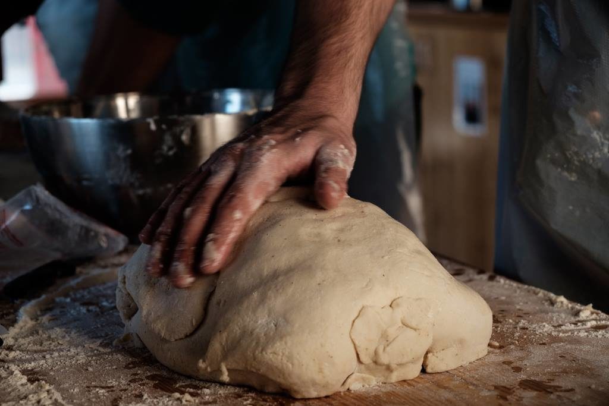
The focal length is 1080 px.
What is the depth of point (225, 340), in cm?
98.8
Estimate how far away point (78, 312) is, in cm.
118.4
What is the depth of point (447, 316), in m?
1.010
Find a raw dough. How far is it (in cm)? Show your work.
Location: (311, 304)
Edges: (120, 309), (485, 304)
Size in the image = sqrt((485 - 120)^2 + (309 - 304)^2) = 365 px
Real size: about 34.0 cm
Depth = focal length * real size / size in the image = 1080 * 34.0 / 365 = 100.6 cm
